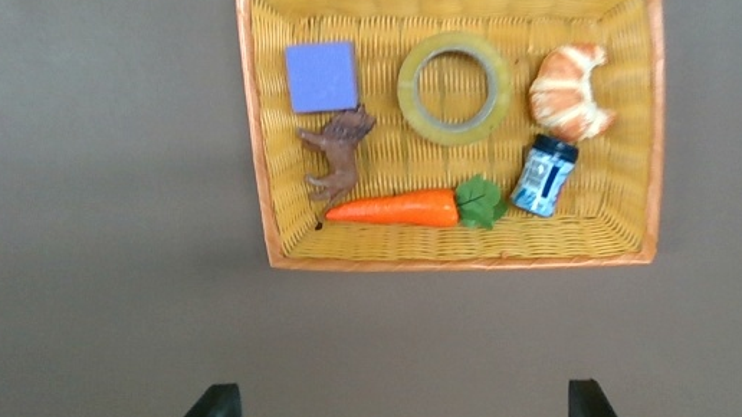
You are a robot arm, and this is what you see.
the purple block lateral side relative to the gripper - left
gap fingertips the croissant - 43 cm
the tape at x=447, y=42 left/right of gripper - right
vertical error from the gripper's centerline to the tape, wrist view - up by 16 cm
